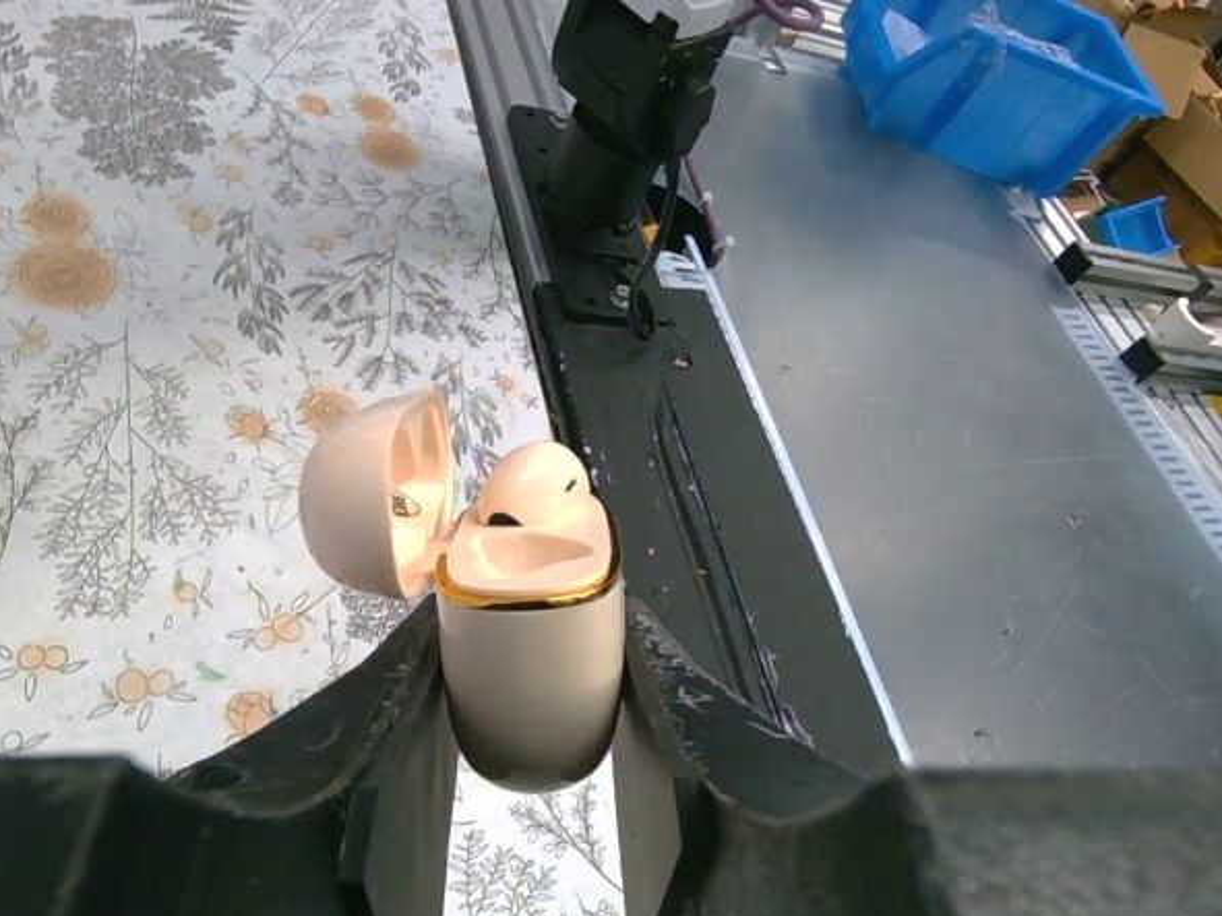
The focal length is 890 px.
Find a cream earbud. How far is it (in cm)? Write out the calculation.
Pixel: (540, 486)
Endpoints: (482, 493), (586, 474)
Size in pixels = √((586 − 482)² + (493 − 474)²) = 106 px
Real size ≈ 1.6 cm
Depth = focal length × real size / size in pixels = 890 × 1.6 / 106 = 13.4 cm
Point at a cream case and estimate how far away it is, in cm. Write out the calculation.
Pixel: (515, 557)
Endpoints: (370, 408), (613, 730)
Size in pixels = √((613 − 370)² + (730 − 408)²) = 403 px
Real size ≈ 4.9 cm
Depth = focal length × real size / size in pixels = 890 × 4.9 / 403 = 10.8 cm
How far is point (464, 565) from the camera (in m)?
0.104
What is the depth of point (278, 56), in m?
0.574
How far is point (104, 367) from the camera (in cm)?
40.0
